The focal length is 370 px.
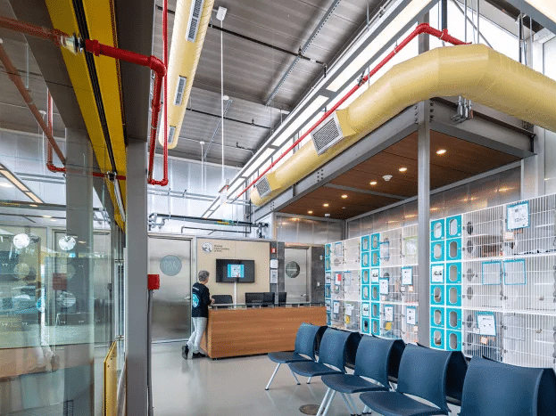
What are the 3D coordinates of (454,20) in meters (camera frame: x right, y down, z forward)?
(2.86, -3.03, 5.99)

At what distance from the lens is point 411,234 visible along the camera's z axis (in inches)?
299

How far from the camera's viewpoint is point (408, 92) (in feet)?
13.8

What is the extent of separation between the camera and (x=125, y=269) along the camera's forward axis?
330cm

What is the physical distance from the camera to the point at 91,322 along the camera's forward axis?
208cm

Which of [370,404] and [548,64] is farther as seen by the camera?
[548,64]

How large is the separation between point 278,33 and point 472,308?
18.9 feet

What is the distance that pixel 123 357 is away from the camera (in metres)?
4.40

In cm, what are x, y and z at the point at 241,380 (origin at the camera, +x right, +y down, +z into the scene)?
(-54, 256, 547)

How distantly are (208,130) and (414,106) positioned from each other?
653 cm

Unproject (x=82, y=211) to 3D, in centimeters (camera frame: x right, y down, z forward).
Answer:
(-103, 2, 195)

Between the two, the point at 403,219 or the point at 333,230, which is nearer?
the point at 403,219

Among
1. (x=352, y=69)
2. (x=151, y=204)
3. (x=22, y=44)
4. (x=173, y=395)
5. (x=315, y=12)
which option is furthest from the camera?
(x=151, y=204)

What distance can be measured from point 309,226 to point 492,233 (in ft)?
22.3

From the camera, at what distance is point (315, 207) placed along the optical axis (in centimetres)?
1080

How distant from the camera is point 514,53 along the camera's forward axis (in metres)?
6.91

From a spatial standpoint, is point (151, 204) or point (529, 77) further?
point (151, 204)

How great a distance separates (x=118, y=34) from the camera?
6.34ft

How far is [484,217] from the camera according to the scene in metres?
6.06

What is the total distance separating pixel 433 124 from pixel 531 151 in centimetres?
266

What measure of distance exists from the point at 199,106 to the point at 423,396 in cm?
797

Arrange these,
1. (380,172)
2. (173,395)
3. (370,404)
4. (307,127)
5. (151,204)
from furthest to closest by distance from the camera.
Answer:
(151,204)
(307,127)
(380,172)
(173,395)
(370,404)

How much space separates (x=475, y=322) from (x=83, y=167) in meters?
6.25
